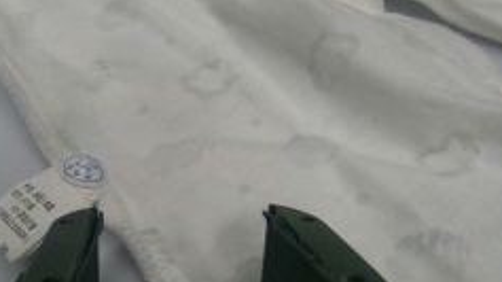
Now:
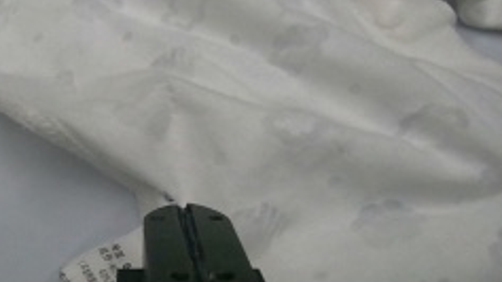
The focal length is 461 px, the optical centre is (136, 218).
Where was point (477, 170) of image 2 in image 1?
out of view
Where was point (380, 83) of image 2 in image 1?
out of view
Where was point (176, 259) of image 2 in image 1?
on the gripper
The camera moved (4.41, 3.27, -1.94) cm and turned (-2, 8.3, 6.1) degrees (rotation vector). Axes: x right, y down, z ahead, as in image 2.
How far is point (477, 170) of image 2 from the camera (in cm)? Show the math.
In image 1: out of view, so can't triangulate
Depth ≈ 10.5 cm
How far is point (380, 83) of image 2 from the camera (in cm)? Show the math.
In image 1: out of view, so can't triangulate
Depth ≈ 11.9 cm
